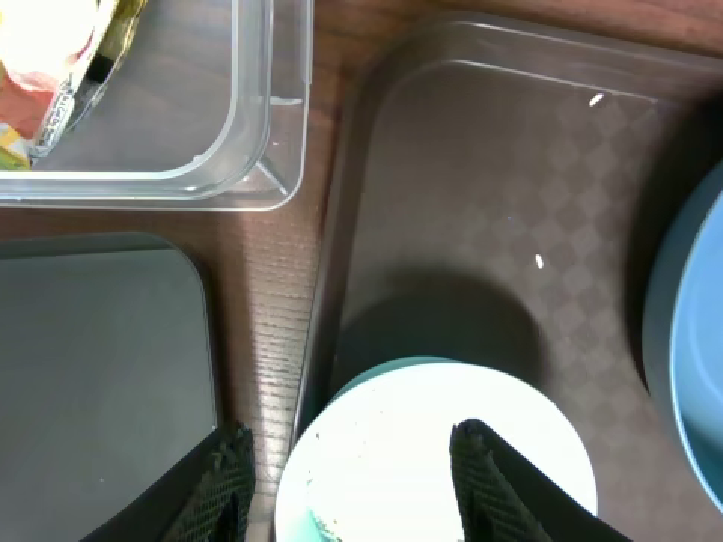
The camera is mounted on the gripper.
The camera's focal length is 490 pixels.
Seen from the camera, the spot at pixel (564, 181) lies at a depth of 21.6 centimetres.
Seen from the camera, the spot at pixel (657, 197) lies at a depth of 21.9 centimetres.
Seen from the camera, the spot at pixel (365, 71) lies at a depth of 20.4 centimetres.
